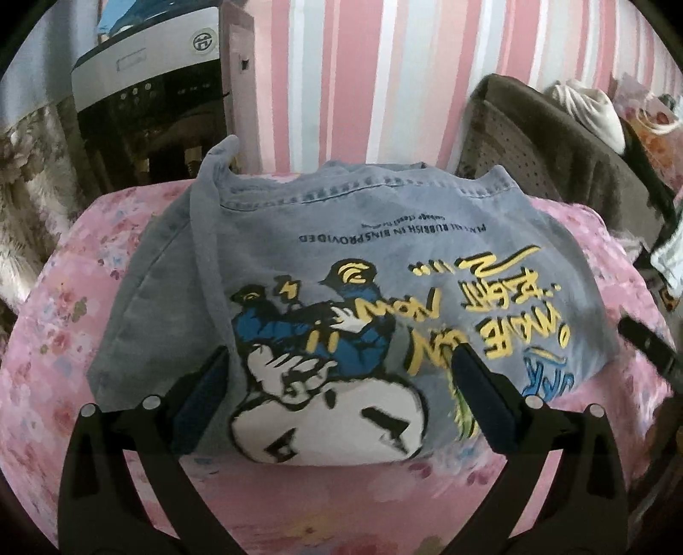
Who's closer to the camera, the striped wall at (363, 77) or the grey-blue shirt at (265, 239)?
The grey-blue shirt.
What's the camera depth reading for the spot at pixel (144, 166) in inches?
17 in.
What distance is the folded grey shirt at (342, 273) from the camera at in inches?
7 in.
Checking: how far is the spot at pixel (388, 475) from my camera right now in inches?
5 in.
Determine whether the spot at pixel (249, 83) is positioned farther from the camera than the spot at pixel (174, 141). (yes/no)
Yes.
Distance of the spot at pixel (434, 437) from the lens in inches?
4 in.
